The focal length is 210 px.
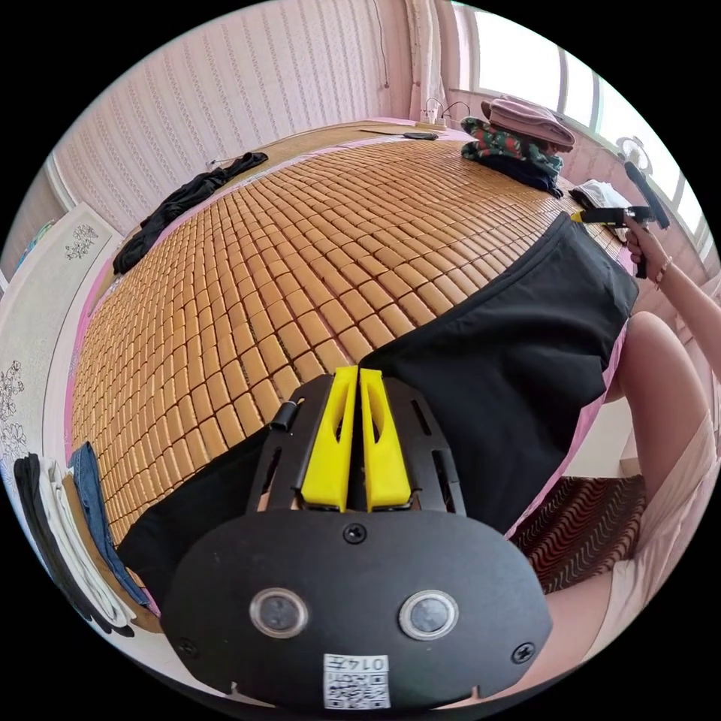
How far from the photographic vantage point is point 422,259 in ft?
0.864

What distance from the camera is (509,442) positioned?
0.532 feet

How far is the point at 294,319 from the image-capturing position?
0.237 meters

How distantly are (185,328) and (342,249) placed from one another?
277 mm

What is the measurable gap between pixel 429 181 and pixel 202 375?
0.607 m

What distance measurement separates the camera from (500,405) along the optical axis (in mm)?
179

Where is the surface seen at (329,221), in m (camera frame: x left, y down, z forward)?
(0.064, -0.262, 0.323)

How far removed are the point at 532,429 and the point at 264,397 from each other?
272 millimetres

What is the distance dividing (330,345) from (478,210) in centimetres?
40.8

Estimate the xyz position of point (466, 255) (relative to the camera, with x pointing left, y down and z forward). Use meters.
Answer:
(-0.148, -0.163, 0.263)

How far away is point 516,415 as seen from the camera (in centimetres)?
17.3

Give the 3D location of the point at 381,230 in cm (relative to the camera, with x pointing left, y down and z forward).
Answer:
(-2.8, -22.1, 29.8)

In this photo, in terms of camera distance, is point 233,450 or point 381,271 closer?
point 233,450

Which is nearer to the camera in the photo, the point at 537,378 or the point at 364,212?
the point at 537,378

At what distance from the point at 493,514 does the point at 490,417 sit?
0.089 metres

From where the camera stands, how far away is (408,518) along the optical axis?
0.049 m

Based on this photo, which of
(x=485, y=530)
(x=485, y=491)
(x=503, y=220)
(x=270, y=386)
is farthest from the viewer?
(x=503, y=220)

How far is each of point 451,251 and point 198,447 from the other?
41.5 centimetres

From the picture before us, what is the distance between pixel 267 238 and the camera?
0.318 m

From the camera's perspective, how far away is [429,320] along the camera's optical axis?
0.740 feet

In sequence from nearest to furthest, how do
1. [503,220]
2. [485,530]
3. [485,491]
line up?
[485,530], [485,491], [503,220]

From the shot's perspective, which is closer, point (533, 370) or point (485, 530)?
point (485, 530)

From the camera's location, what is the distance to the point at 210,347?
0.774 feet
